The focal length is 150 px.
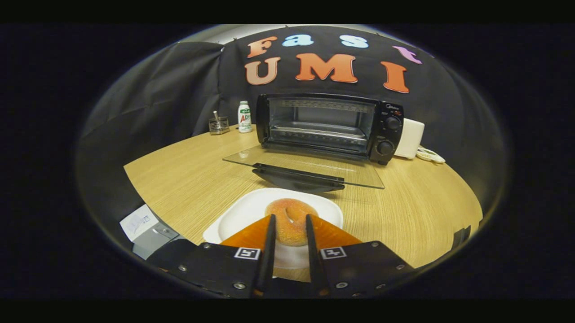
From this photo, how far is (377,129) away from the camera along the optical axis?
0.267m

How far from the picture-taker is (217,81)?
0.835 m

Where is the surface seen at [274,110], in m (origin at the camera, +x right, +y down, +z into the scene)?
(-0.047, -0.181, 0.374)

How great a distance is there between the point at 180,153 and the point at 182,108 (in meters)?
0.596

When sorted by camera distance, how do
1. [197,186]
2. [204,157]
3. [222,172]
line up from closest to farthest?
1. [197,186]
2. [222,172]
3. [204,157]

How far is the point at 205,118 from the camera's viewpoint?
90.1 cm

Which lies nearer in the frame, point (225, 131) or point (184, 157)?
point (184, 157)

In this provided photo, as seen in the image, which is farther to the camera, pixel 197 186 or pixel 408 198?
pixel 197 186

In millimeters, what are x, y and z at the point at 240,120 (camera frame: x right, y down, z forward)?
(-226, -238, 589)

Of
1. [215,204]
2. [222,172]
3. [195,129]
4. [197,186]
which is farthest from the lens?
[195,129]

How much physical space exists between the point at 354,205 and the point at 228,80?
1.160 meters

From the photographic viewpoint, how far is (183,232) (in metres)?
0.151

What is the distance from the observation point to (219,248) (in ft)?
0.234

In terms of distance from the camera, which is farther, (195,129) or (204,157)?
(195,129)

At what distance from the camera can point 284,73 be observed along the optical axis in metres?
0.697

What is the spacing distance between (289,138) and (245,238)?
1.097 feet

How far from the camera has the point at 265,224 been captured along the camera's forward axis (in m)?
0.125

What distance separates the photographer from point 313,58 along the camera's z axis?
58.7cm

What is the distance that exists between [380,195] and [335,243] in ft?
0.650

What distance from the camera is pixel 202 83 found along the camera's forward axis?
0.758 meters

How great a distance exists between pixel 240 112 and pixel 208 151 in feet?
0.812

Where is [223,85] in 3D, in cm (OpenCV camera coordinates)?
(-51.7, -72.2, 86.0)

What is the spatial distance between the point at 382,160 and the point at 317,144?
17.4 centimetres
